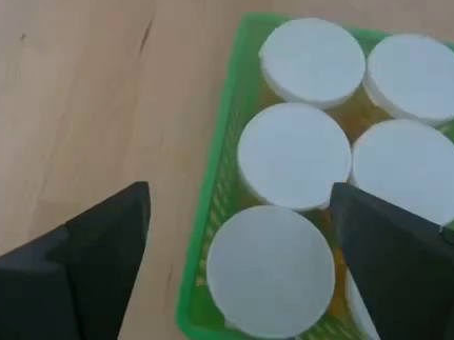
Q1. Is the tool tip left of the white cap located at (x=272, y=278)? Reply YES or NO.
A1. YES

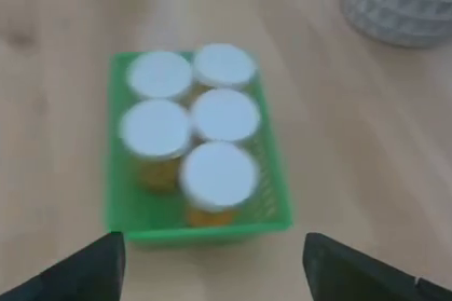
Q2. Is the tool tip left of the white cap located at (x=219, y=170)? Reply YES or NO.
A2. YES

